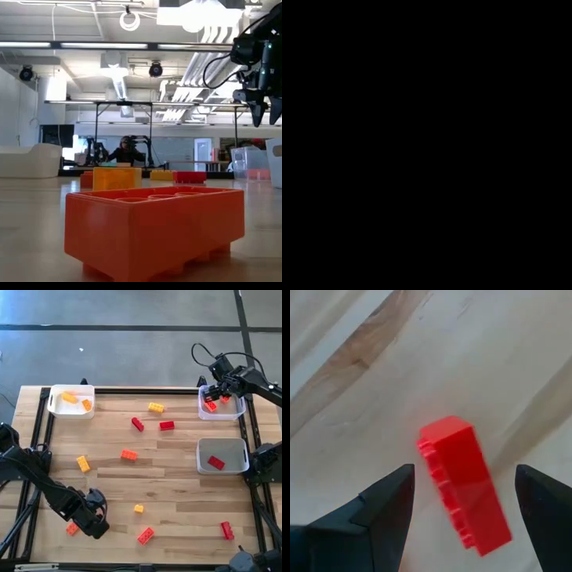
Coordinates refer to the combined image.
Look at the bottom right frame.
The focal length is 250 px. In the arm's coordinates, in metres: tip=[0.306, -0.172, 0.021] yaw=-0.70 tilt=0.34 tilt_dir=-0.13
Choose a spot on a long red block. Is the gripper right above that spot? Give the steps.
Long red block: pixel (465, 483)
Going straight down, the gripper lands at: (467, 475)
Offset right in the image ≈ -0.001 m
Offset up in the image ≈ -0.003 m
Image right, in the arm's axes = (cos(yaw), sin(yaw)) = (cos(-0.70), sin(-0.70)) = (0.765, -0.644)
Image up, in the arm's axes = (-sin(yaw), cos(yaw)) = (0.644, 0.765)
Move = offset right × image right + offset up × image up = -0.001 × (0.765, -0.644) + (-0.003) × (0.644, 0.765) = (-0.003, -0.002) m
Target = tip + move = (0.306, -0.172) + (-0.003, -0.002) = (0.303, -0.174) m
Distance to move = √((-0.003)² + (-0.002)²) = 0.004 m
Lined up (within 0.02 m)? 0.004 < 0.02, so yes
